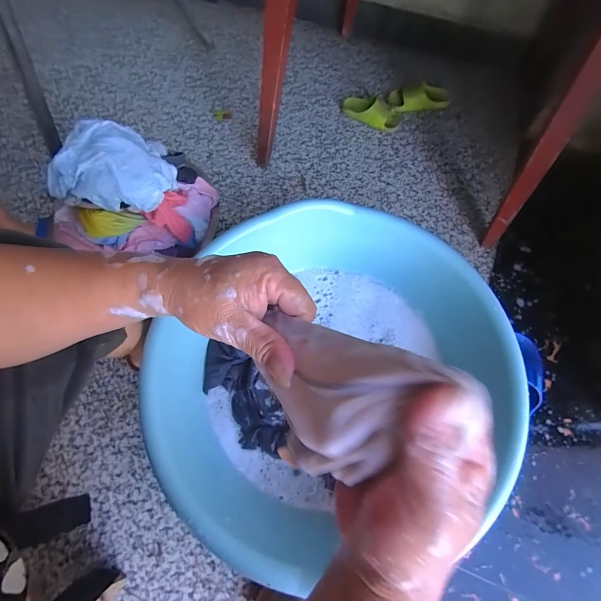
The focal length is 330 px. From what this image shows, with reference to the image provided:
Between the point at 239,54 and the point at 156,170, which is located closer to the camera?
the point at 156,170

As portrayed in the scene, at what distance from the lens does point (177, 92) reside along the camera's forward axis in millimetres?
1031

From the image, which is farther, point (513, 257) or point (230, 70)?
point (230, 70)

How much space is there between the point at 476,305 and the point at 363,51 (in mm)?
991

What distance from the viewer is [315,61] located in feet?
3.53

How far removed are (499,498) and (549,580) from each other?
293mm

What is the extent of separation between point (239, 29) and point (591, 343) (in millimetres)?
1426

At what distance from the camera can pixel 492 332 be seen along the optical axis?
53.5 centimetres

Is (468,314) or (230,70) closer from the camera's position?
(468,314)

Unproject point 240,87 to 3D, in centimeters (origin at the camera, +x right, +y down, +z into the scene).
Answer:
(-19.1, -67.7, 103.5)

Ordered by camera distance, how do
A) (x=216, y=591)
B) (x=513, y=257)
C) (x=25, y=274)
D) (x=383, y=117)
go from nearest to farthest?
(x=25, y=274)
(x=216, y=591)
(x=513, y=257)
(x=383, y=117)

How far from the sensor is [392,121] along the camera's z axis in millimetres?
944

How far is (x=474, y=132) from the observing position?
3.080 ft

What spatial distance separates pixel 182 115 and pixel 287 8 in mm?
540

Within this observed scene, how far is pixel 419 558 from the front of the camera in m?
0.13

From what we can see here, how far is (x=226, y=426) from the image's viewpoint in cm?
61.3

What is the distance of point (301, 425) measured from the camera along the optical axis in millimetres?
182

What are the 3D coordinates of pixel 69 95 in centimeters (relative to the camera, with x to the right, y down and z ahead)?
(-76.3, -67.6, 107.1)

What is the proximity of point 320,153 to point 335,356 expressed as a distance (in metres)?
0.85

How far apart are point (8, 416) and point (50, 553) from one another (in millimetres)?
438

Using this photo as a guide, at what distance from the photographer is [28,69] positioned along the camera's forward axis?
2.268 feet

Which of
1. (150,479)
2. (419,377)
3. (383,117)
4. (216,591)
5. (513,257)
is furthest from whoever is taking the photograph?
(383,117)

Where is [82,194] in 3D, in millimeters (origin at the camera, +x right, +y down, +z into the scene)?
(-352, -171, 524)
